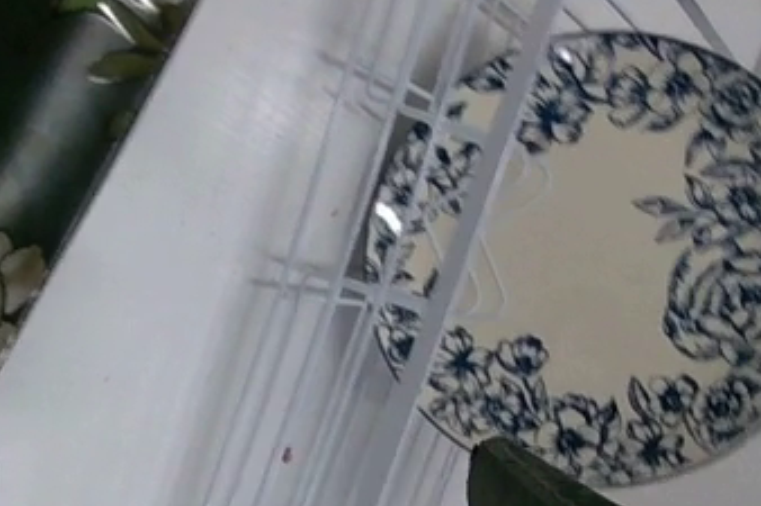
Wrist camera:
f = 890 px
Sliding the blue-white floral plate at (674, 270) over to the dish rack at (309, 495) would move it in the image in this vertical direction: down.
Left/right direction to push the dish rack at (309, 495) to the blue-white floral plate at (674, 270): right.
